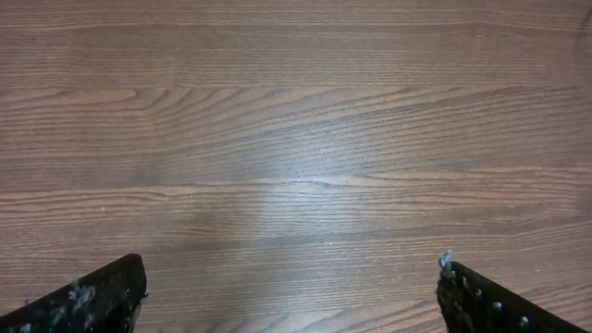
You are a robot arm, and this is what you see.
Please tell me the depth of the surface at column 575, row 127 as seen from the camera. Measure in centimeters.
44.3
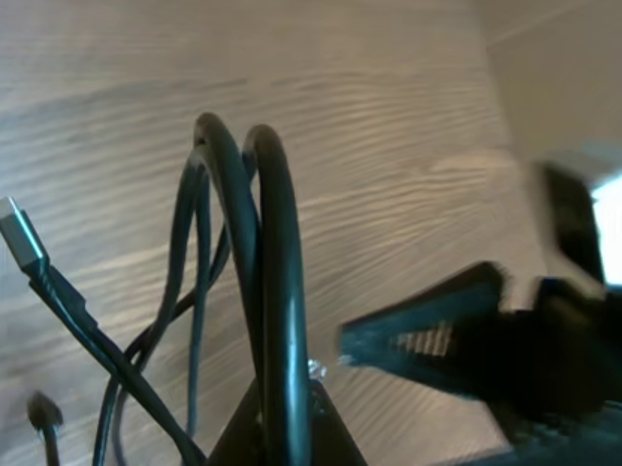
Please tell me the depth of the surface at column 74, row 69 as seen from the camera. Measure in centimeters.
32.2
